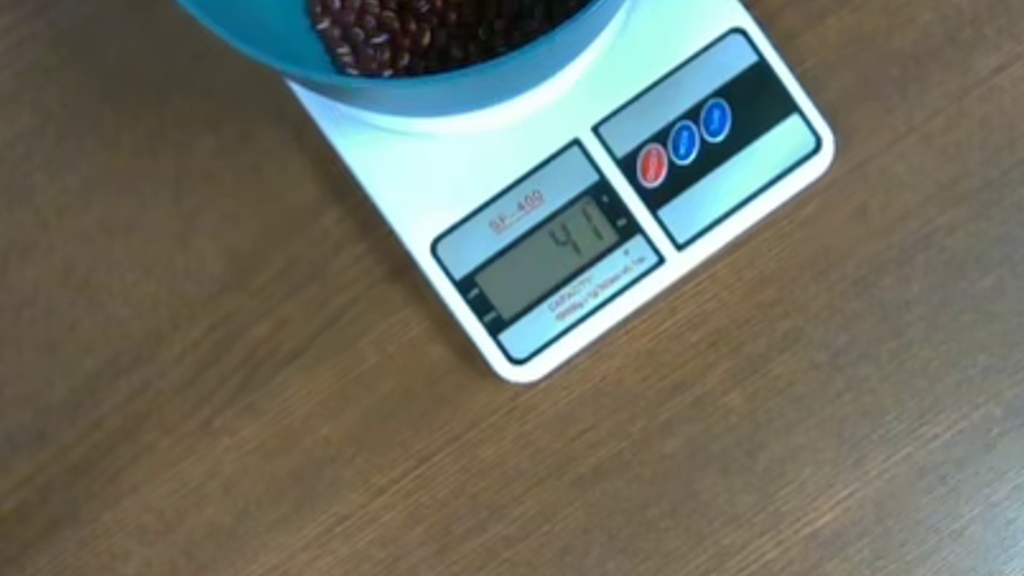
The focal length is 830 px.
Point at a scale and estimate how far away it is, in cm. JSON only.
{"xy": [564, 194], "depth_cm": 30.2}
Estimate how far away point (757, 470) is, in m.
0.312
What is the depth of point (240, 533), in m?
0.316
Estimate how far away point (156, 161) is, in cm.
33.1
